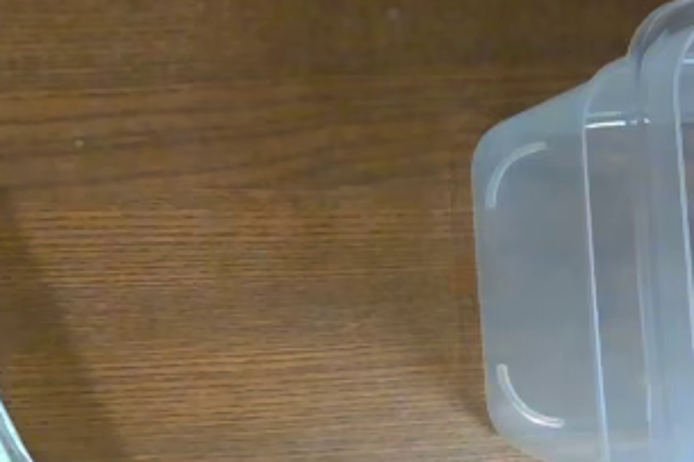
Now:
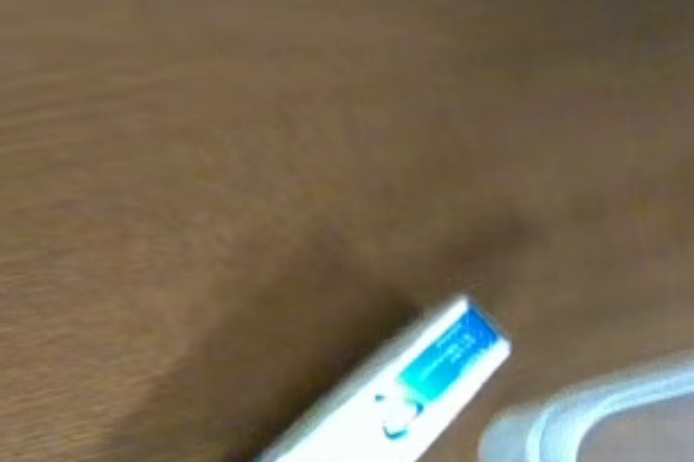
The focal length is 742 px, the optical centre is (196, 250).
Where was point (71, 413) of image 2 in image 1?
[26, 17]
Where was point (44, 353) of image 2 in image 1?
out of view
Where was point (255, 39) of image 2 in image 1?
out of view
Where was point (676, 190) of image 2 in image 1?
out of view
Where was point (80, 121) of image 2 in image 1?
out of view
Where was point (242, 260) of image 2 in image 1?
out of view
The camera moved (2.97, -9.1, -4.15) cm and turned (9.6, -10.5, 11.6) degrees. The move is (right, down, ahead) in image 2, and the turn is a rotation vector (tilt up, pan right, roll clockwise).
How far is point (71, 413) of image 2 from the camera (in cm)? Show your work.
In image 1: (26, 17)
Lens distortion: small
Corrected for the turn = (26, 17) rotated by (-9.6, 10.5, -11.6) degrees = (139, 175)
Parallax in y = 175 - 413 = -238 px
Pixels from centre = 175 - 250 = -75 px
Depth = (focal length × move down - pixels from centre × move ahead) / parallax = (742 × (-9.1) - (-75) × (-4.15)) / (-238) = (-6752.2 - 311.25) / (-238) = -7063.45 / (-238) = 29.7 cm
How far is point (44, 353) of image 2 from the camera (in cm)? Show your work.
In image 1: out of view, so can't triangulate
Estimated depth ≈ 30.1 cm
